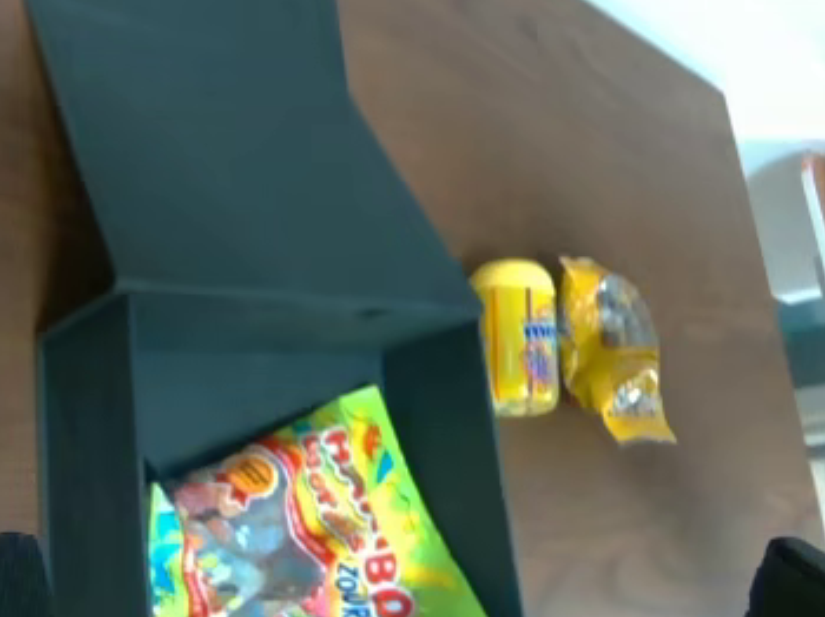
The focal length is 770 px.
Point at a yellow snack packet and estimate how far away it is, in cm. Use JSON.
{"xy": [609, 340], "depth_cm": 57.4}
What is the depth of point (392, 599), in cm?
38.0
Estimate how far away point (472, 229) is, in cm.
54.8
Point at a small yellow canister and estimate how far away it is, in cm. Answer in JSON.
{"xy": [510, 281], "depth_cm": 48.6}
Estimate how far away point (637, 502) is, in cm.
61.7
